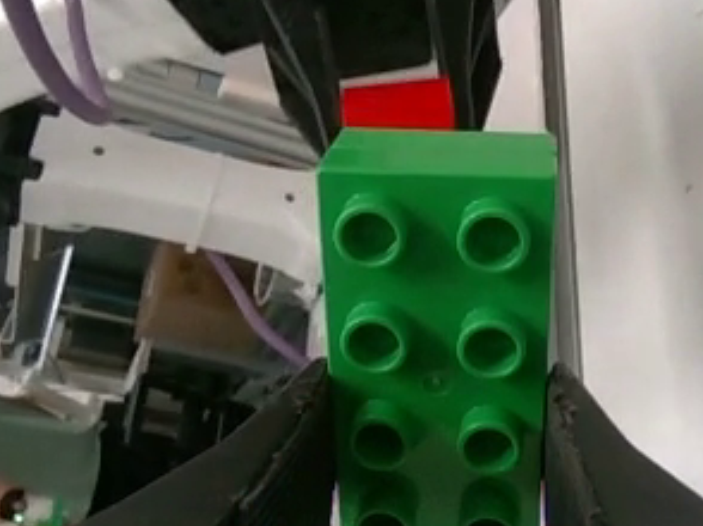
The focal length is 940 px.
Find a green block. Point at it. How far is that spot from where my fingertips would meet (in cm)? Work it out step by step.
Where the fingertips would meet: pixel (443, 379), depth: about 14.9 cm
Green block: pixel (438, 218), depth: about 12.1 cm
Forward = object depth - fingertip depth = 12.1 - 14.9 = -2.8 cm
Right of the fingertips: about 0.1 cm
Down from the fingertips: about -2.4 cm
Distance = sqrt(forward^2 + right^2 + down^2) = sqrt((-2.8)^2 + 0.1^2 + (-2.4)^2) = 3.7 cm
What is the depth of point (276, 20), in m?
0.297
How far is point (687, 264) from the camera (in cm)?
52.1
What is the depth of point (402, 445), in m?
0.136
